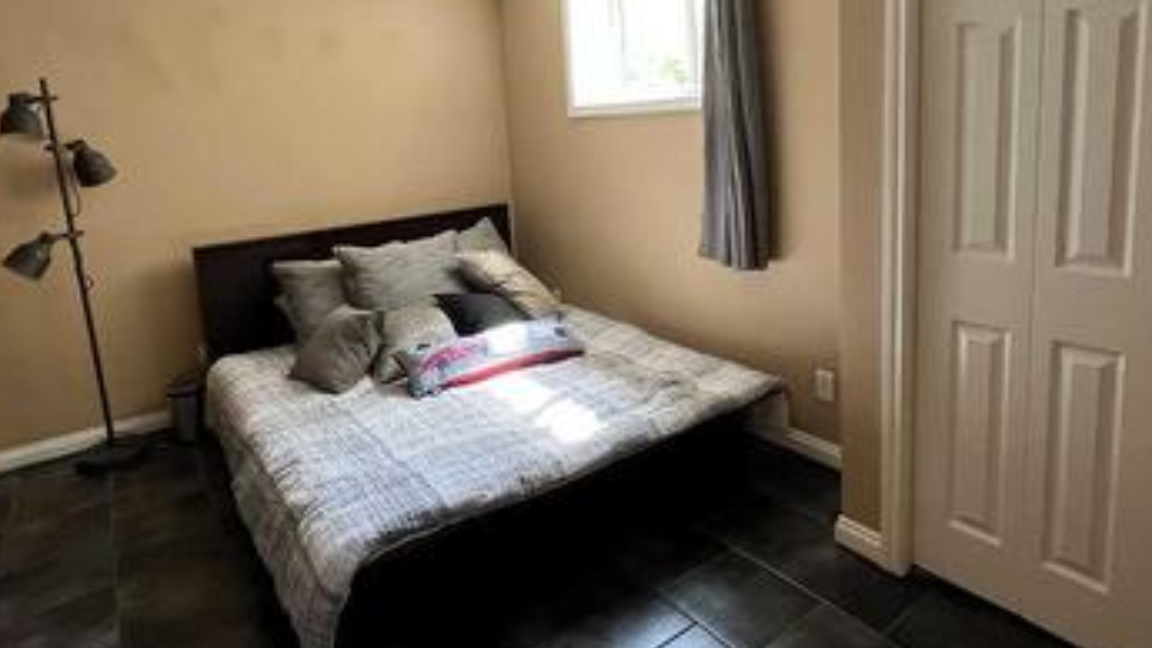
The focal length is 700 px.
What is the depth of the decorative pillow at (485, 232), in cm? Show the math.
Edges: (457, 244), (507, 244)
Real size: about 26.9 cm
Size in the image = 507 - 457 = 50 px
Depth = focal length * real size / size in the image = 700 * 26.9 / 50 = 376.6 cm
